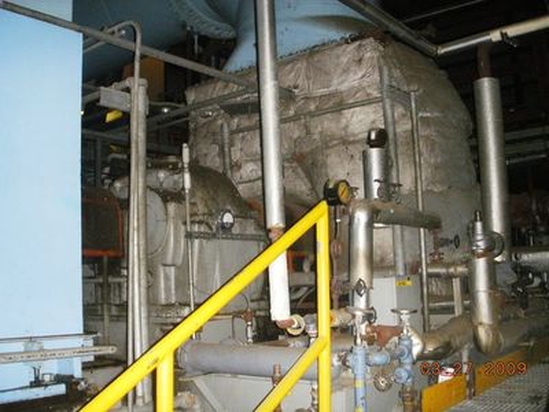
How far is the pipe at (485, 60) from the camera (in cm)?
431.3
